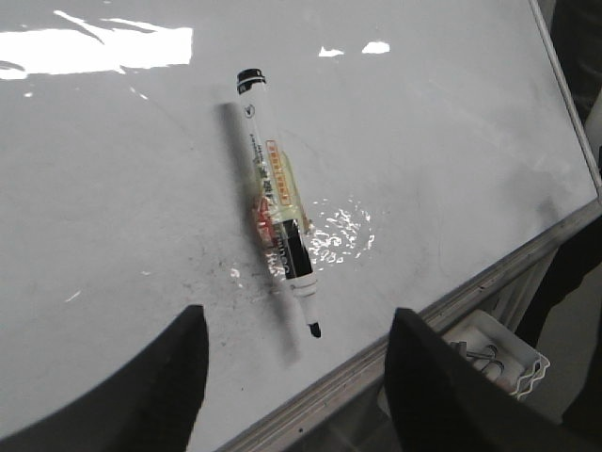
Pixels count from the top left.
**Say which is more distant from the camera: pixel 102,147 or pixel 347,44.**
pixel 347,44

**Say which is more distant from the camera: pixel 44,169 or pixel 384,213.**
pixel 384,213

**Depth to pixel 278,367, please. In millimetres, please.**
218

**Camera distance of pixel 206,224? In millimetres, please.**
209

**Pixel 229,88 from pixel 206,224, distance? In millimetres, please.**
72

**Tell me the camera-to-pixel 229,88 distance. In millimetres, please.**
233

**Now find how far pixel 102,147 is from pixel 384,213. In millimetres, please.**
183

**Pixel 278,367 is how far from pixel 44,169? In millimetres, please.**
131

